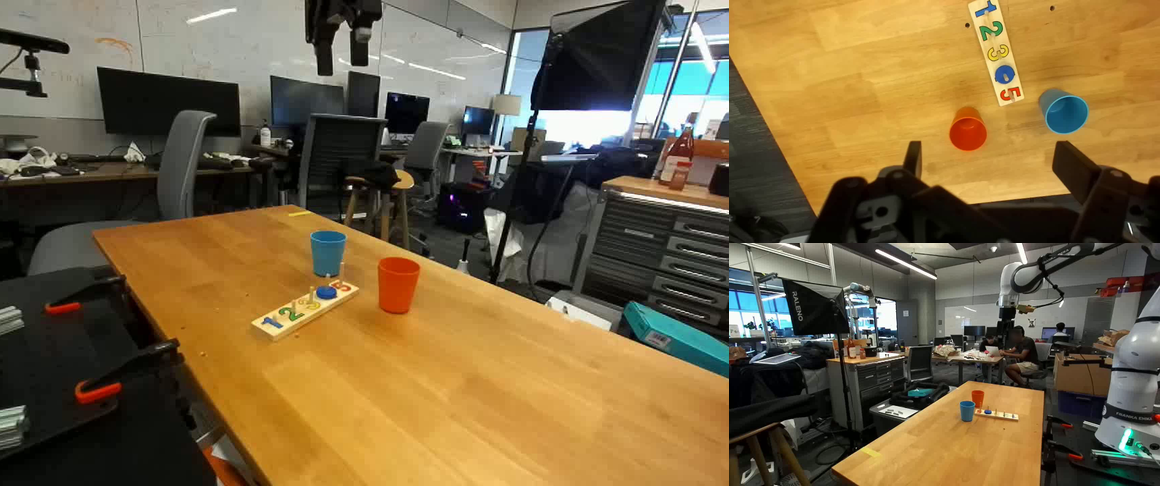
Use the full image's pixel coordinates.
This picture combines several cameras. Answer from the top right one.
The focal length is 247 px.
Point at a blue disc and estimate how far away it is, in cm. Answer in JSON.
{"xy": [1005, 74], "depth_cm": 50.9}
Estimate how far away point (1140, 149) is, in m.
0.557
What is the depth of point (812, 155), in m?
0.638
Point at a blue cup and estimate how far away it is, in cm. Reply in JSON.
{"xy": [1066, 114], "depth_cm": 51.0}
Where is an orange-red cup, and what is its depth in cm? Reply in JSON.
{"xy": [968, 133], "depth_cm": 56.5}
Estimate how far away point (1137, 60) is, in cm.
48.1
